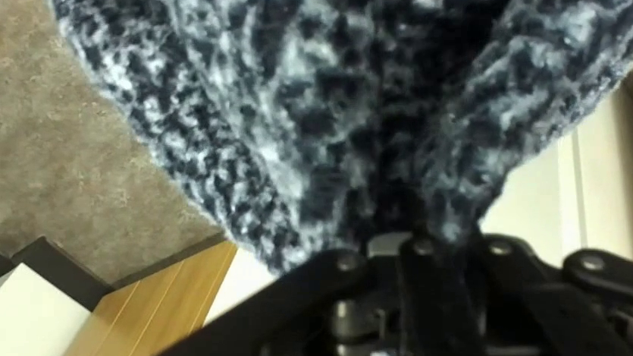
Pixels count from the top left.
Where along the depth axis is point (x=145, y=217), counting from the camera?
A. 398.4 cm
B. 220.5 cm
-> B
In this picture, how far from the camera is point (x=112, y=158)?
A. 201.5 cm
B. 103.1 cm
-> A
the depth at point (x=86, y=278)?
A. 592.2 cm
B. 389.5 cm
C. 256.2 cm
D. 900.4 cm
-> C
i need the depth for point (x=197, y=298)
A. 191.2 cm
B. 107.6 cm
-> A
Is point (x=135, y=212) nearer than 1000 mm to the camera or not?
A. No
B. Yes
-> A
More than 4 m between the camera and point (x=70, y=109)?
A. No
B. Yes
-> A
